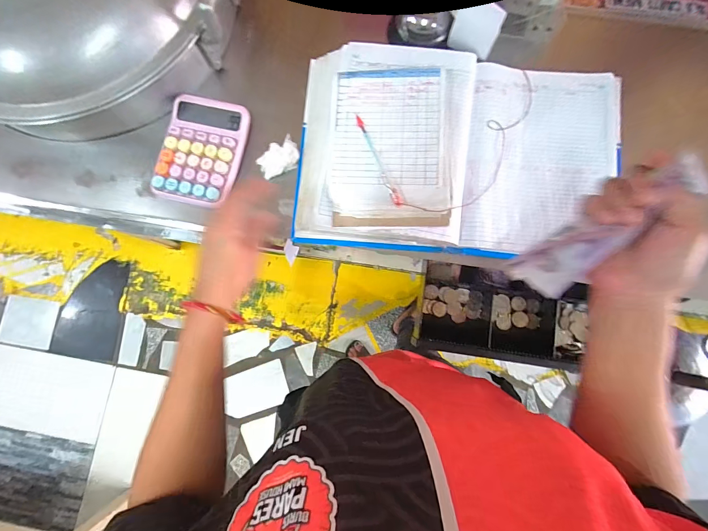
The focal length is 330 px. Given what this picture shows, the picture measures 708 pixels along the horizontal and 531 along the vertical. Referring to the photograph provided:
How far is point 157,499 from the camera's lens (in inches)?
12.17

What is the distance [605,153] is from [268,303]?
1183mm

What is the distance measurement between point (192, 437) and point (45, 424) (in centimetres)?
181.4

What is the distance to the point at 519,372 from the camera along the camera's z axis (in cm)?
132.2

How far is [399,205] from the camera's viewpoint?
413 millimetres

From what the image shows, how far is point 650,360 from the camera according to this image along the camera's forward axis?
290 mm

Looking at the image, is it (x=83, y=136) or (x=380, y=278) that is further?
(x=380, y=278)

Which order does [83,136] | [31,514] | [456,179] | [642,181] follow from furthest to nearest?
1. [31,514]
2. [83,136]
3. [456,179]
4. [642,181]

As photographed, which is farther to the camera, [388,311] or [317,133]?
[388,311]

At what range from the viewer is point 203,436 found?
0.342 meters

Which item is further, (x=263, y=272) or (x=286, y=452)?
(x=263, y=272)

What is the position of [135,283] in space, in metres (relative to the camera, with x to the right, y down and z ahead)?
(-0.904, 0.076, 1.374)

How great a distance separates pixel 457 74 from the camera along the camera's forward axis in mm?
449

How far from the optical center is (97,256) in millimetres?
1425

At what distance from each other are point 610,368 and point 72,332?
184.2cm

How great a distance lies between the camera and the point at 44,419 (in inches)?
60.00

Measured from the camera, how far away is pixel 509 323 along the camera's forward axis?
56.2cm

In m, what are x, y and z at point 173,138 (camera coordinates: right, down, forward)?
(-0.252, -0.176, 0.461)

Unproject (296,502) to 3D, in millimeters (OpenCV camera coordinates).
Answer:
(-32, 131, 183)

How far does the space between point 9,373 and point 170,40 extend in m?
1.826

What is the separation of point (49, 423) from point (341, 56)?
202.3 cm

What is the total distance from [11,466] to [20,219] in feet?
3.272

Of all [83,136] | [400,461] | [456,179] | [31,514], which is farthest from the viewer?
[31,514]
